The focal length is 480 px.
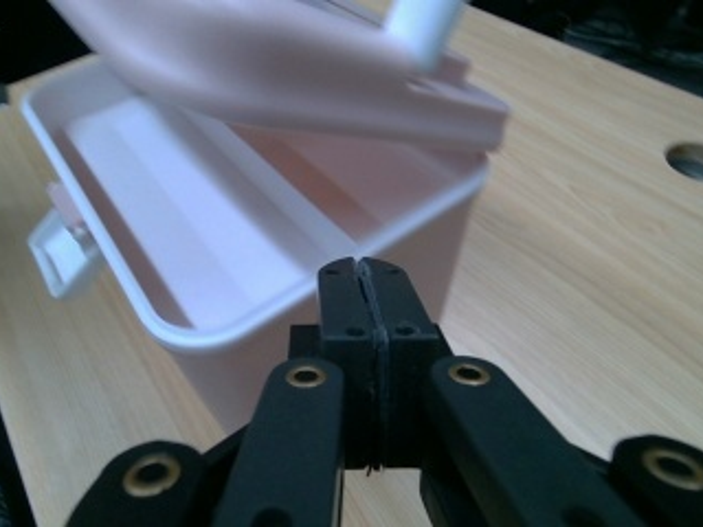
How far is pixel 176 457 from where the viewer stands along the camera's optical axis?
0.180 feet

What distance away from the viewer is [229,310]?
0.627 feet

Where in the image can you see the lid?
(293,66)

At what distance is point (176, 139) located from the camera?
0.265 meters

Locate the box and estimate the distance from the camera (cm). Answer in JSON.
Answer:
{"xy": [216, 207], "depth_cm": 23.1}

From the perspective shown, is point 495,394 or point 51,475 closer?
point 495,394

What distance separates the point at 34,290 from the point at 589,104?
495 millimetres

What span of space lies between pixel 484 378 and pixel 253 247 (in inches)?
6.25

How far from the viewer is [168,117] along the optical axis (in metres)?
0.277

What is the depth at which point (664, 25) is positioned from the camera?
158.7 cm

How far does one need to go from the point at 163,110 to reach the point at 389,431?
0.264m

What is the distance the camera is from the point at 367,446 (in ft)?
0.264

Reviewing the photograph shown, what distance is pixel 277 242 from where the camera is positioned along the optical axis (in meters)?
0.215

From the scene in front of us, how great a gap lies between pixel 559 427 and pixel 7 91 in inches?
24.55

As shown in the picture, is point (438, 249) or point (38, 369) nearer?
point (438, 249)

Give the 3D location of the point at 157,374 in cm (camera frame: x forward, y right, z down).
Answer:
(28.6, -12.0, 6.8)

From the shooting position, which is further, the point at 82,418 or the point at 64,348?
the point at 64,348

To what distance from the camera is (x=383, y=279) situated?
0.338 ft

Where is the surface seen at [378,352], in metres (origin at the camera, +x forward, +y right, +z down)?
(0.080, 0.004, 0.015)
